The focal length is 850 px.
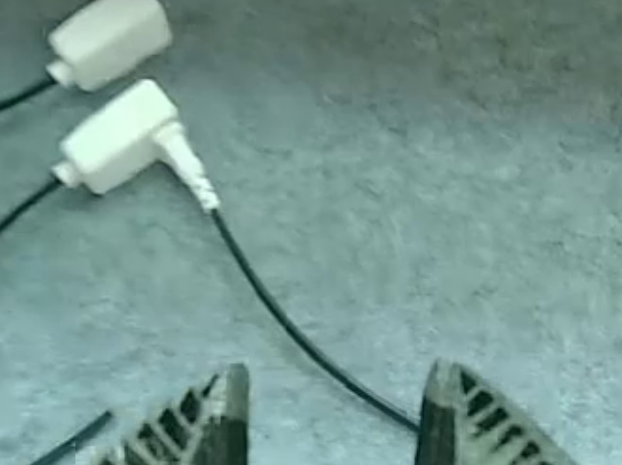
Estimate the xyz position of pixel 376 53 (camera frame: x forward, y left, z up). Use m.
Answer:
(0.402, -0.031, 0.085)

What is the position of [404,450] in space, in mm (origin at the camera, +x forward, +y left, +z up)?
(337, -37, -87)

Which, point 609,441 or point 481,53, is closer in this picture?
point 609,441

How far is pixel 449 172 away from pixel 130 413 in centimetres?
17.2

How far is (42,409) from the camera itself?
1.119 ft

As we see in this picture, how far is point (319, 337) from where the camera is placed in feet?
1.16

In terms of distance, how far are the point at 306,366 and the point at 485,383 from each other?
229mm

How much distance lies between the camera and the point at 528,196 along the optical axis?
376 millimetres

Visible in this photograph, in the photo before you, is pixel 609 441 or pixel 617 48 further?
pixel 617 48

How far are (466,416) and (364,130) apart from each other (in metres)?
0.28

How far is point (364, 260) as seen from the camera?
0.36 meters

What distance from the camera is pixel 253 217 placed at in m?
0.37

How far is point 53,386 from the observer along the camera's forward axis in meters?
0.34

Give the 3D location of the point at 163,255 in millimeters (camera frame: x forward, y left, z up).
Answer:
(365, 64, -10)

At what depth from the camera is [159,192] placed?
1.230 feet

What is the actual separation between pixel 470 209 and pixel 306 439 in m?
0.12

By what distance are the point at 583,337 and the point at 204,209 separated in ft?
0.56

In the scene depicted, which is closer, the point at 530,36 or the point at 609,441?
the point at 609,441

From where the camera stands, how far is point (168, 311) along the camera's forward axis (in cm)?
35.6

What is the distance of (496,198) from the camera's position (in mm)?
376

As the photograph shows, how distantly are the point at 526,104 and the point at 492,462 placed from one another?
30.9 centimetres
